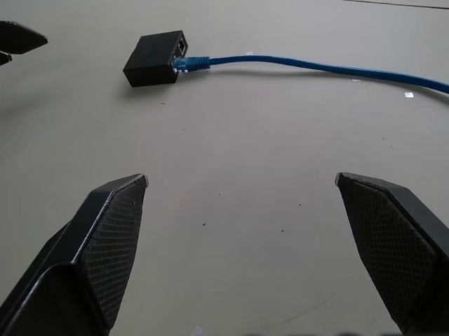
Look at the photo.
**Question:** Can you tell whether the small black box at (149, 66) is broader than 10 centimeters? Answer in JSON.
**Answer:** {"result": false}

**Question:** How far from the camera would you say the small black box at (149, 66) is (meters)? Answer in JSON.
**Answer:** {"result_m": 0.236}

